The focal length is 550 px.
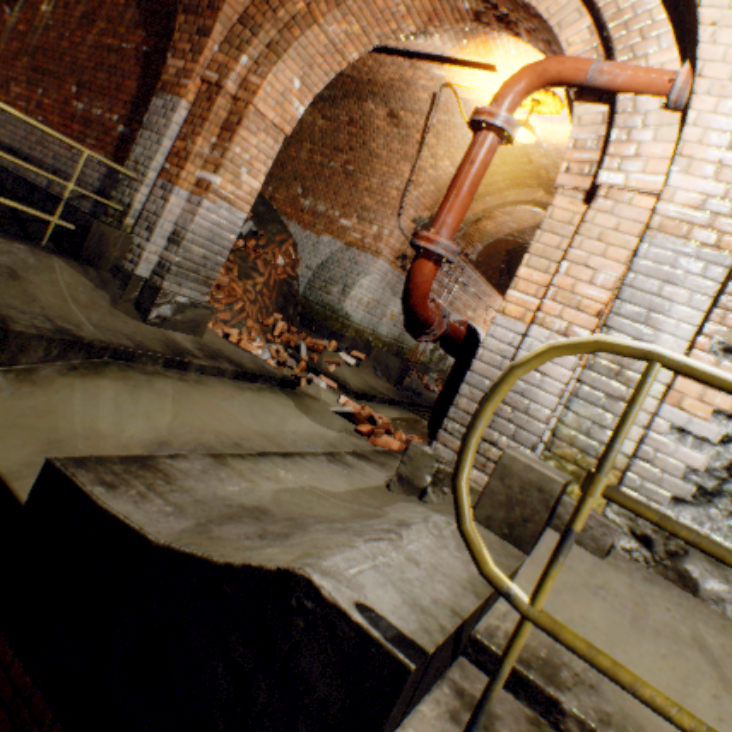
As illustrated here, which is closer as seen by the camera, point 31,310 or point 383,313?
point 31,310

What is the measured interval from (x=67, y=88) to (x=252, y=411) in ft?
17.3

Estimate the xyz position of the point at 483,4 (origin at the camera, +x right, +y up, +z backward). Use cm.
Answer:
(104, 323, -464)

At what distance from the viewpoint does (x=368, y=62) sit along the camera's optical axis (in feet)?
26.0

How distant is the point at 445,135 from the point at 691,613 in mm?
7645

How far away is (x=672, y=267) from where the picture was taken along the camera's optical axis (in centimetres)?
334

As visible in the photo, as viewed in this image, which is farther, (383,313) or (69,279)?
(383,313)

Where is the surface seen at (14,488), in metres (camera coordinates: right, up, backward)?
(-1.78, -0.61, -2.71)

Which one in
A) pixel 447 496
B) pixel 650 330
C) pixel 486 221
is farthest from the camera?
pixel 486 221

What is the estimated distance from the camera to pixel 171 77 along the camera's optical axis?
17.8 ft

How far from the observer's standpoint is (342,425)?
20.9ft

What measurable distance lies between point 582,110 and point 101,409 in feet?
13.0

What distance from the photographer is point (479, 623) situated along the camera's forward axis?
2.46 meters

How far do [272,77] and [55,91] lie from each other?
12.1 feet

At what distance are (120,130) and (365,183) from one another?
204 inches

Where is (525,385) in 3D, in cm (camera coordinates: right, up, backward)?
(102, -11, -372)

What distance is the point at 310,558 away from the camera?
1.90 m

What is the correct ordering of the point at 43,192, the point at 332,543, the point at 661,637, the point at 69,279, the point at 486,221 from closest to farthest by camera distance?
the point at 332,543
the point at 661,637
the point at 69,279
the point at 43,192
the point at 486,221

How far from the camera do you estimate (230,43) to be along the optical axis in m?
5.23

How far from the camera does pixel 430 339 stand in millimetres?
4507

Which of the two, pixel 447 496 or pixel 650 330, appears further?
pixel 447 496

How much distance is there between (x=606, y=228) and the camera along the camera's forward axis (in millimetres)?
3611

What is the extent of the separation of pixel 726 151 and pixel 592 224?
792mm
